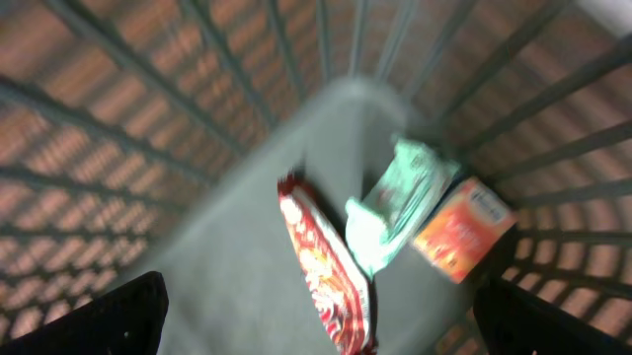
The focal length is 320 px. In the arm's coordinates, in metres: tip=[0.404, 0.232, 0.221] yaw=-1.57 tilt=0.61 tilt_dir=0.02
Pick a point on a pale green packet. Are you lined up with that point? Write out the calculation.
Pale green packet: pixel (387, 217)
Spot straight below the gripper: (319, 251)
Offset right in the image ≈ 0.055 m
Offset up in the image ≈ 0.029 m
Image right, in the arm's axes = (cos(yaw), sin(yaw)) = (cos(-1.57), sin(-1.57)) = (0.001, -1.000)
Image up, in the arm's axes = (-sin(yaw), cos(yaw)) = (1.000, 0.001)
Move = offset right * image right + offset up * image up = 0.055 * (0.001, -1.000) + 0.029 * (1.000, 0.001) = (0.029, -0.055) m
Goal = tip + move = (0.404, 0.232) + (0.029, -0.055) = (0.433, 0.177) m
Length of the move = sqrt(0.029^2 + (-0.055)^2) = 0.062 m
Lined up (within 0.02 m)? 0.062 >= 0.02, so no
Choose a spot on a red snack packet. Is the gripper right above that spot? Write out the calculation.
Red snack packet: pixel (334, 277)
Spot straight below the gripper: (319, 251)
Offset right in the image ≈ 0.013 m
Offset up in the image ≈ -0.021 m
Image right, in the arm's axes = (cos(yaw), sin(yaw)) = (cos(-1.57), sin(-1.57)) = (0.001, -1.000)
Image up, in the arm's axes = (-sin(yaw), cos(yaw)) = (1.000, 0.001)
Move = offset right * image right + offset up * image up = 0.013 * (0.001, -1.000) + (-0.021) * (1.000, 0.001) = (-0.021, -0.013) m
Goal = tip + move = (0.404, 0.232) + (-0.021, -0.013) = (0.383, 0.219) m
Length of the move = sqrt((-0.021)^2 + (-0.013)^2) = 0.025 m
Lined up (within 0.02 m)? 0.025 >= 0.02, so no
